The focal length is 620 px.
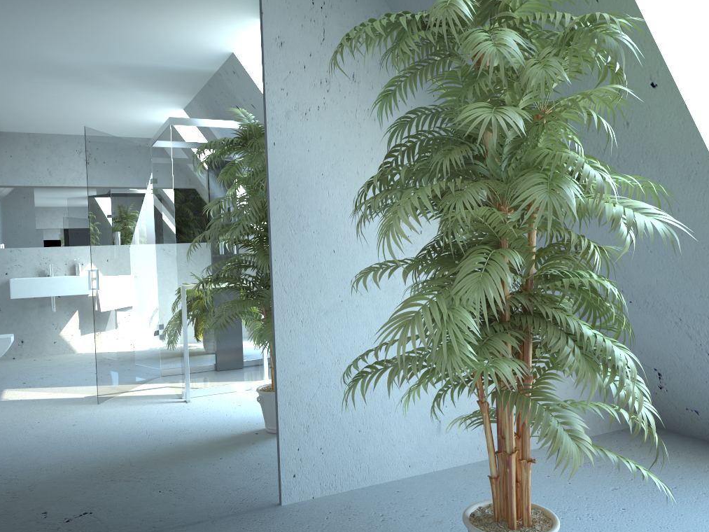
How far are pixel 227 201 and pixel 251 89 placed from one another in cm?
48

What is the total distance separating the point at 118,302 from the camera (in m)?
2.37

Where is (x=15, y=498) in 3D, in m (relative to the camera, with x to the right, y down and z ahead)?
(-1.22, 0.83, 2.23)

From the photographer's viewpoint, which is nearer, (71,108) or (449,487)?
(71,108)

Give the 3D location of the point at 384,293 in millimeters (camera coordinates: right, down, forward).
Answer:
(139, 128, 2861)

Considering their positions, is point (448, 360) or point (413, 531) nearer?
point (448, 360)

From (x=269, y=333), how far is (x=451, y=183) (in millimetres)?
1301

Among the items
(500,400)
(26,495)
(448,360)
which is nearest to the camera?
(448,360)

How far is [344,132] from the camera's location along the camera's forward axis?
2.76m

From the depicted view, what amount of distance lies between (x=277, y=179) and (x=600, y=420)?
7.42ft

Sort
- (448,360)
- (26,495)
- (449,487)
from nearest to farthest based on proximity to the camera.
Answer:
(448,360)
(26,495)
(449,487)

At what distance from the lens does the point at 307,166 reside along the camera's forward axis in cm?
269

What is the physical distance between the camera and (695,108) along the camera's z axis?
2102mm

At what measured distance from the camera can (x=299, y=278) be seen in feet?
8.78

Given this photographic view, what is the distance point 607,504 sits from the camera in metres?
2.55

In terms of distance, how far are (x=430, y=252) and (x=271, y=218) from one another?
0.85 m

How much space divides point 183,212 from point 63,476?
1083 millimetres

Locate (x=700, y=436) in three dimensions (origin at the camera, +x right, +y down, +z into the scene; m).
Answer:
(1.84, 0.91, 3.30)

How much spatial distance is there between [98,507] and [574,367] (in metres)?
1.83

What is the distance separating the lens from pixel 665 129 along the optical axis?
2.20m

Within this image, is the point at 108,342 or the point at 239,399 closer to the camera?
the point at 108,342

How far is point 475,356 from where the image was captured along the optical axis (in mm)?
1609

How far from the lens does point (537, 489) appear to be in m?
2.73
